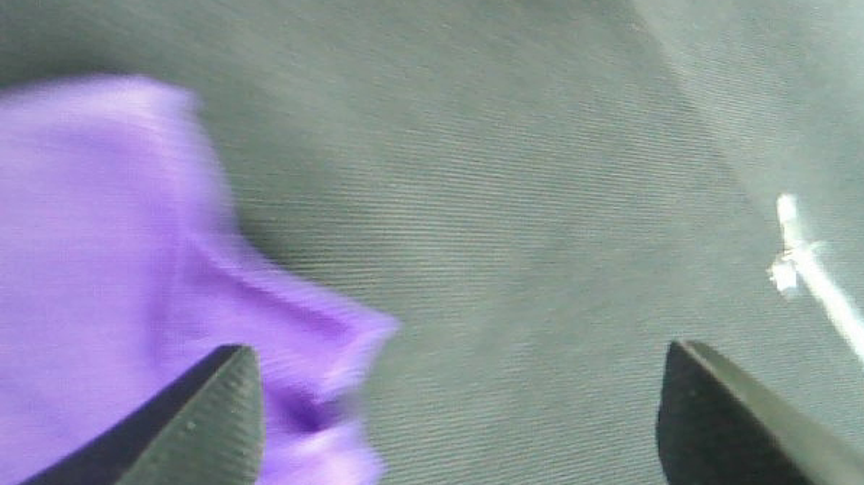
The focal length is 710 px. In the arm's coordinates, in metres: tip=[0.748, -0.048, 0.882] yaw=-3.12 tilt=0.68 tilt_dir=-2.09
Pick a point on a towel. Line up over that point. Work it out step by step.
Towel: pixel (116, 270)
Where the gripper would land: (291, 374)
Gap right in the picture ≈ -0.058 m
Gap up in the picture ≈ 0.033 m
Picture right, in the arm's axes = (cos(yaw), sin(yaw)) = (cos(-3.12), sin(-3.12)) = (-1.000, -0.022)
Picture up, in the arm's axes = (-sin(yaw), cos(yaw)) = (0.022, -1.000)
Move = gap right * picture right + gap up * picture up = -0.058 * (-1.000, -0.022) + 0.033 * (0.022, -1.000) = (0.059, -0.032) m
Goal = tip + move = (0.748, -0.048) + (0.059, -0.032) = (0.807, -0.080) m
Distance to move = sqrt(0.059^2 + (-0.032)^2) = 0.067 m
Already lined up (within 0.02 m)? 0.067 >= 0.02, so no
